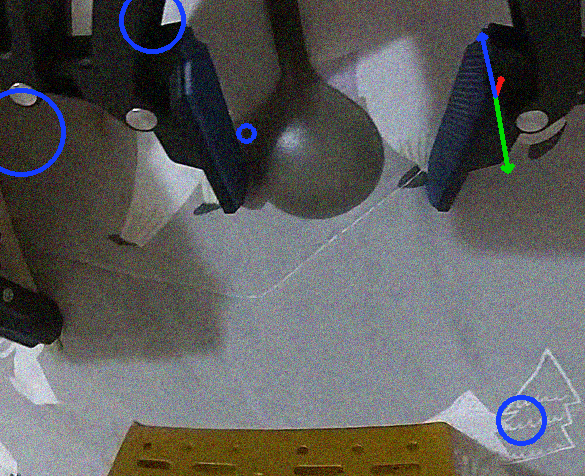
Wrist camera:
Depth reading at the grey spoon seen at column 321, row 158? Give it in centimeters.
roughly 12.1 cm
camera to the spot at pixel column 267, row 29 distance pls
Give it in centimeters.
roughly 11.1 cm
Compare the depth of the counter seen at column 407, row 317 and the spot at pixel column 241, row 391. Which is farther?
the spot at pixel column 241, row 391
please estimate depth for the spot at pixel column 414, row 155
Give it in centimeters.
roughly 11.9 cm
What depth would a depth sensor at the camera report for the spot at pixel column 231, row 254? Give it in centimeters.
roughly 14.0 cm
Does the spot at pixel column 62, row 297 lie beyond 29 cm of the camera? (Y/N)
N
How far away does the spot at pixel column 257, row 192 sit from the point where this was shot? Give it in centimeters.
roughly 13.0 cm
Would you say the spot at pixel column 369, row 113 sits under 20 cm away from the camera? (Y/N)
Y
